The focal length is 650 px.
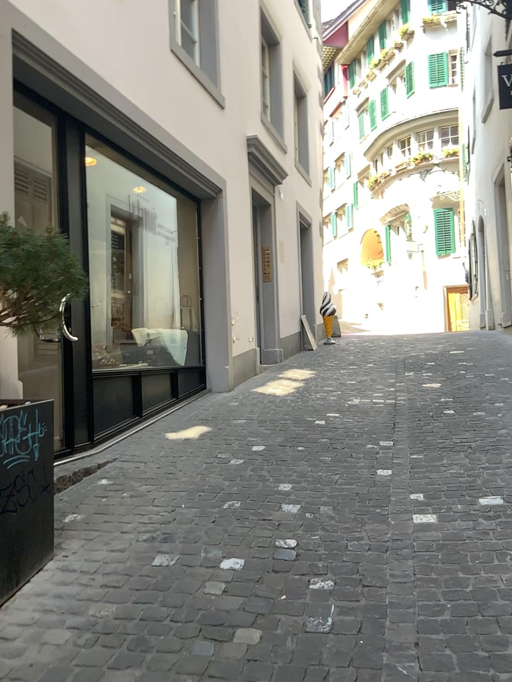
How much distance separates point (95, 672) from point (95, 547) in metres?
0.95

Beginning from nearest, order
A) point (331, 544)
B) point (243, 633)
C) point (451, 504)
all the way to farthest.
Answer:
point (243, 633) < point (331, 544) < point (451, 504)

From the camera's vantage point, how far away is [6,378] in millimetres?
2885

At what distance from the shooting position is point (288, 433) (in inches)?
191

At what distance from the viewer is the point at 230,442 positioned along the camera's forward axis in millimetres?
4661

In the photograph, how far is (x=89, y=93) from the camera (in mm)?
4373

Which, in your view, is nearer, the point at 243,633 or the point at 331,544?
the point at 243,633

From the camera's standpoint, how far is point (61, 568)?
280 cm

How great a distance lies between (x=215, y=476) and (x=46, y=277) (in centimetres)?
179

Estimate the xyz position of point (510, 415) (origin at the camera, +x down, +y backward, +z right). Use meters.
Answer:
(0.56, -4.90, 1.91)

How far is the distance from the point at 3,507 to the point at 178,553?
2.54 ft

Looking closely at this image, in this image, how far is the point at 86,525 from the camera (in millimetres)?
3256

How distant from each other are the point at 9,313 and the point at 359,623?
177cm

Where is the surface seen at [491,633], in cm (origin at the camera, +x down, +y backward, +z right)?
(96, -215, 77)

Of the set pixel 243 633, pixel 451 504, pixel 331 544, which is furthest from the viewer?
pixel 451 504

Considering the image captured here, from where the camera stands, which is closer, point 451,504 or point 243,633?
point 243,633

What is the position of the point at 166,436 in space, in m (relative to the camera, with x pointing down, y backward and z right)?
(0.71, -4.89, -0.67)

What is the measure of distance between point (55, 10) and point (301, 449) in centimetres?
318

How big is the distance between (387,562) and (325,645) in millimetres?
635

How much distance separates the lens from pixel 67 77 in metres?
4.12

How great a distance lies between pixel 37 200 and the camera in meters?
4.65

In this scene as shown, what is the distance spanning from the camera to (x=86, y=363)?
14.8ft
